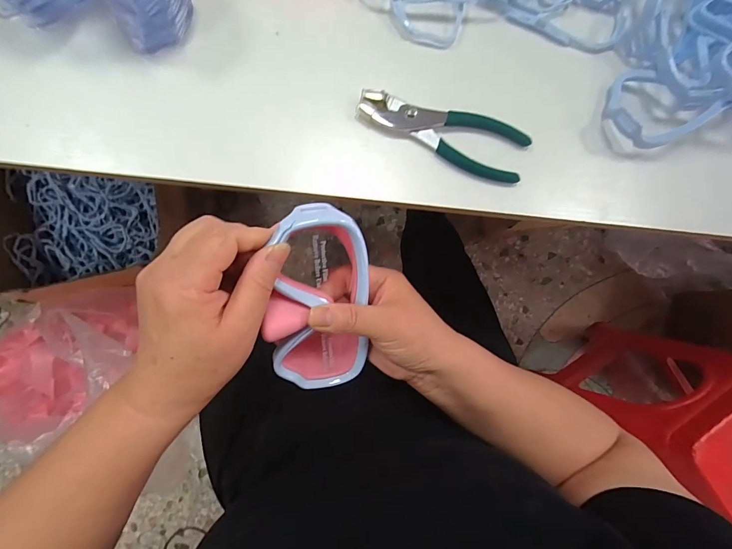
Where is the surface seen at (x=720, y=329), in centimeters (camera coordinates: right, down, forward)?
(103.2, 16.0, 105.6)

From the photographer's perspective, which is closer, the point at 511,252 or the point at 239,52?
the point at 239,52

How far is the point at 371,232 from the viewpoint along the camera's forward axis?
1.101m

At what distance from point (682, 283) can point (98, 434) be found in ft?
4.834

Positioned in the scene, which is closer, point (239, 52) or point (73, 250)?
point (239, 52)

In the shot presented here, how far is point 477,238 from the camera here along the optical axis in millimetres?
1114

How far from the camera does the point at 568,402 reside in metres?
0.326

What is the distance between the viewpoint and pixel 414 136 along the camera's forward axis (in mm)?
313

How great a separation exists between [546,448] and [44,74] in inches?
20.03

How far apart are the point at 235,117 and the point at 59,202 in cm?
77.4

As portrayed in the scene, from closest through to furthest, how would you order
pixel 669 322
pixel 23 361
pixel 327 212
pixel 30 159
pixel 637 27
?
pixel 327 212
pixel 30 159
pixel 637 27
pixel 23 361
pixel 669 322

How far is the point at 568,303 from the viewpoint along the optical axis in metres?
1.143

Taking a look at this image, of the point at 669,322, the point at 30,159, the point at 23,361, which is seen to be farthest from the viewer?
the point at 669,322

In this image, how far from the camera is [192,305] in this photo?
0.644 feet

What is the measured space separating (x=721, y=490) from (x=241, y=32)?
988 millimetres

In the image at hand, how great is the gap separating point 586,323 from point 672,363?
0.229 m

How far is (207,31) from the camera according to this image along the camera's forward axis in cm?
31.2

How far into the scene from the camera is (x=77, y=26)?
0.983 feet

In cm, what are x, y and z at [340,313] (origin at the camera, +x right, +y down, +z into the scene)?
(-1.8, 2.8, 25.9)

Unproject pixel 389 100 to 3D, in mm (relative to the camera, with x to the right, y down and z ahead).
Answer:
(21, -150, 314)

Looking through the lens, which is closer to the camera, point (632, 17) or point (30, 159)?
point (30, 159)

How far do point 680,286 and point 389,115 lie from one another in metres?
1.292

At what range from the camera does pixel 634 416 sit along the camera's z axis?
0.792 meters
